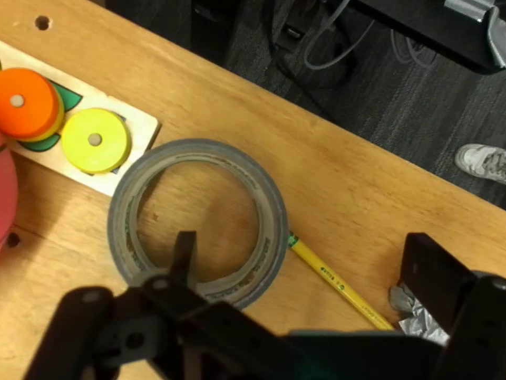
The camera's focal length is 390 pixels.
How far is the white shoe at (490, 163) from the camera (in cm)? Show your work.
Physical size ≈ 9.8 cm
Opposite edges: (486, 178), (495, 147)
Apparent size = √((495 - 486)² + (178 - 147)²) = 32 px
Depth = focal length · physical size / apparent size = 390 · 9.8 / 32 = 119.4 cm
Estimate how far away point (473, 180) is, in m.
1.208
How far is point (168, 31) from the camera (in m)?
1.117
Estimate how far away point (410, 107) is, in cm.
120.0
